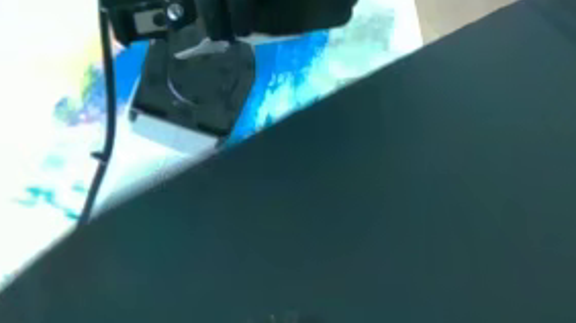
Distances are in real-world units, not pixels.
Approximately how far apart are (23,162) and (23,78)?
187 millimetres

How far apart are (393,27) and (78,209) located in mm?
748

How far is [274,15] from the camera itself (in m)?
0.25

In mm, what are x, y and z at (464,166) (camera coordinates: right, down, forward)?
(45, 1, 170)

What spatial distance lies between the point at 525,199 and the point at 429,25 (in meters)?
0.76

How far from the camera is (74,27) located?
119.6cm

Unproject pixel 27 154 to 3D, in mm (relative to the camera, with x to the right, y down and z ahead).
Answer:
(-525, -16, 1327)

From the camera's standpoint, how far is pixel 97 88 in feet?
4.13

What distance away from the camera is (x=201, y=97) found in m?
0.35

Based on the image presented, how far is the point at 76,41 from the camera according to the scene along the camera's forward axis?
1208 mm

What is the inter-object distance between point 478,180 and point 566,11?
0.281ft

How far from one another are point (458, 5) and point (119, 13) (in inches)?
19.40

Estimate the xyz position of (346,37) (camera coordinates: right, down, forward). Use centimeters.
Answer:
(10.8, -23.0, 122.2)

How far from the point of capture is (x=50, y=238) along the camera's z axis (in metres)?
1.44

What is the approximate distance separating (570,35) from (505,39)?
2.0 centimetres

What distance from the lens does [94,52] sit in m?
1.23

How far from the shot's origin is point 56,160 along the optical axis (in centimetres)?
133.6

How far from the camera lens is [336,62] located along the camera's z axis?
4.088ft
